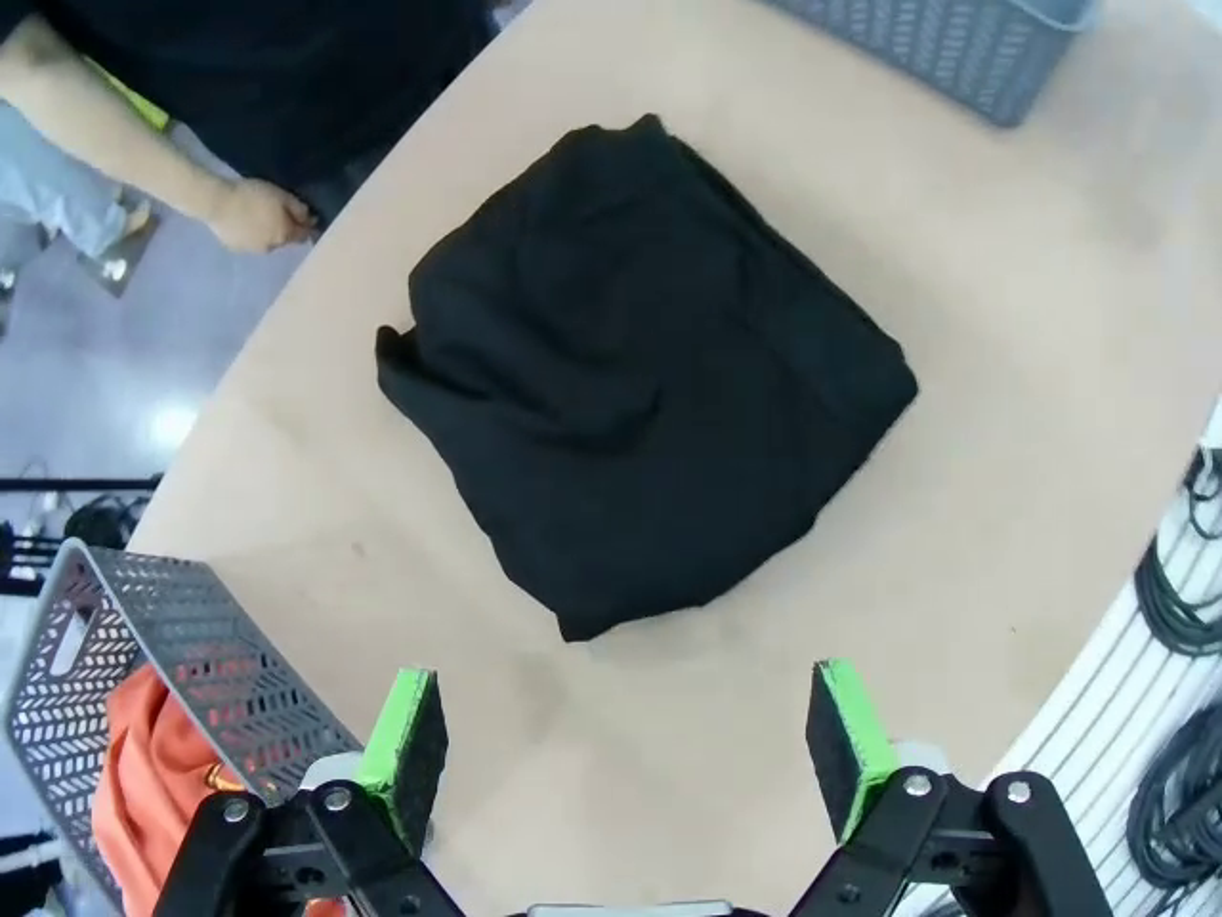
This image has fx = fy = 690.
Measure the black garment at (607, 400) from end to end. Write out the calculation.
Real span ≈ 23.1 cm
Opposite edges: (477, 523), (782, 238)
Apparent span = sqrt((782 - 477)^2 + (523 - 238)^2) = 417 px
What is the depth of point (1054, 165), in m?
0.38
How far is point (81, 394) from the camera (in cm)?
168.7
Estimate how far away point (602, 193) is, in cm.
37.5
